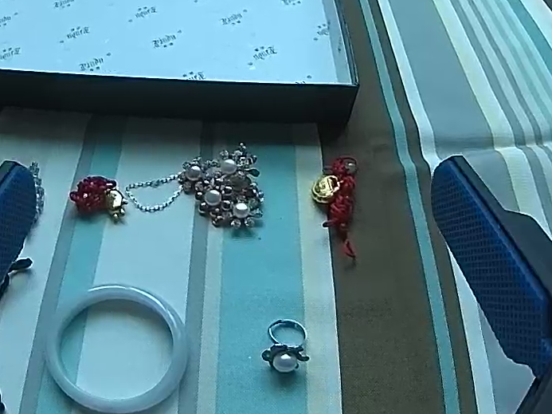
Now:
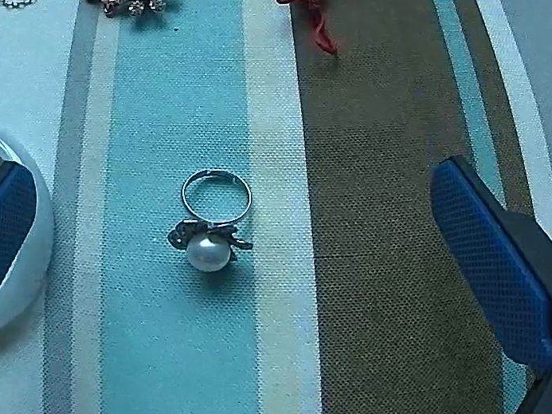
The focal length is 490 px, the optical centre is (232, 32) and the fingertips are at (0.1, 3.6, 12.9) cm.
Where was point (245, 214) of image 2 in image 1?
[303, 344]
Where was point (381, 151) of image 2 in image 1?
[380, 316]
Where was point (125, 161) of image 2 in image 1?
[230, 314]
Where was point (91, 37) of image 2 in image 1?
[204, 238]
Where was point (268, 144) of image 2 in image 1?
[315, 308]
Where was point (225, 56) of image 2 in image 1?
[290, 257]
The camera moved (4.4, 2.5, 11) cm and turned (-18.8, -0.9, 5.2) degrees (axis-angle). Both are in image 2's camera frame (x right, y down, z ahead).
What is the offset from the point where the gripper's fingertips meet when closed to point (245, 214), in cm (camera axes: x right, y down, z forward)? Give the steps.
In image 1: (303, 344)
Lens distortion: too large to triangulate
Depth ≈ 12.4 cm
Right of the camera ≈ 0.3 cm
Down from the camera ≈ 4.9 cm
From the fingertips = (right, down, depth) − fingertips = (0.3, 4.9, 12.4) − (0.1, 3.6, 12.9) = (0.2, 1.3, -0.5) cm
If I closed now, would that point be between the fingertips? maybe
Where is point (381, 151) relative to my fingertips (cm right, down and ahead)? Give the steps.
In image 1: (380, 316)
Lens distortion: too large to triangulate
Depth ≈ 13.5 cm
Right of the camera ≈ 4.4 cm
Down from the camera ≈ 3.5 cm
From the fingertips = (right, down, depth) − fingertips = (4.4, 3.5, 13.5) − (0.1, 3.6, 12.9) = (4.3, -0.1, 0.6) cm
If I closed now, would that point be between the fingertips? maybe
